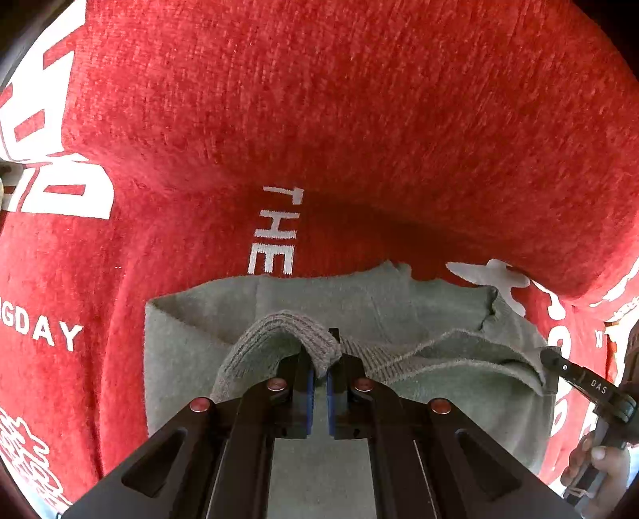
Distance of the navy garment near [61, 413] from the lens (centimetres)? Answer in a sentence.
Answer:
I can't answer that: there isn't a navy garment in the photo.
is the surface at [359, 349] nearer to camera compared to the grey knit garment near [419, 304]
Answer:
Yes
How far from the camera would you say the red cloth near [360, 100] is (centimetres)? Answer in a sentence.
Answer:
As far as I can tell, the red cloth near [360, 100] is 8.2cm from the camera.
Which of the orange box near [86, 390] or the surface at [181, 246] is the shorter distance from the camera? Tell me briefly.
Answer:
I don't see any orange box in this image.
